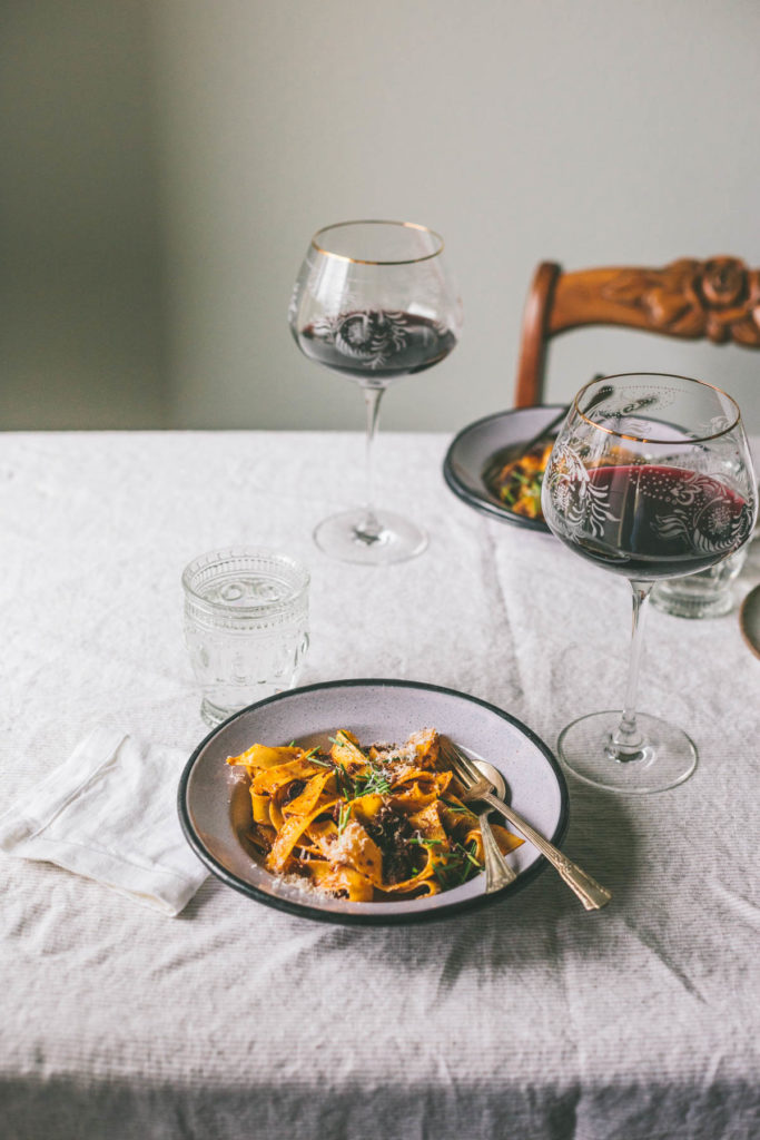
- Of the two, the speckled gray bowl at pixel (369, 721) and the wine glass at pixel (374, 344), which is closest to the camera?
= speckled gray bowl
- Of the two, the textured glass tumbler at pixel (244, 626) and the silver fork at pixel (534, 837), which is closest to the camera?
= silver fork
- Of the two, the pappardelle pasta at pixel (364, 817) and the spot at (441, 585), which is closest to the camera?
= pappardelle pasta at pixel (364, 817)
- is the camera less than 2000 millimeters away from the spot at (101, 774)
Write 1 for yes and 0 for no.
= 1
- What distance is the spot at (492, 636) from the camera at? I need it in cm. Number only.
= 120.1
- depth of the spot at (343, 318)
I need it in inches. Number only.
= 50.2
